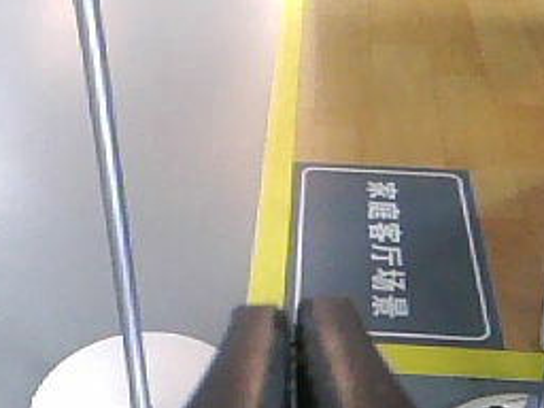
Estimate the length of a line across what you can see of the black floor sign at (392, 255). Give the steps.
True size ≈ 28.8 cm
Edges: (297, 251), (486, 259)
Size in pixels = √((486 − 297)² + (259 − 251)²) = 189 px
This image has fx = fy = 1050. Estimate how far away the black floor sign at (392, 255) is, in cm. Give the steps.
Distance = focal length × true size ÷ size in pixels = 1050 × 28.8 ÷ 189 = 160.0 cm
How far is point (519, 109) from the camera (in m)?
1.988
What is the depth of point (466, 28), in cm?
229.6
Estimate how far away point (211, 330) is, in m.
1.464
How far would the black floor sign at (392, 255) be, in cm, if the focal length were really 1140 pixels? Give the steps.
Distance = focal length × true size ÷ size in pixels = 1140 × 28.8 ÷ 189 = 173.7 cm
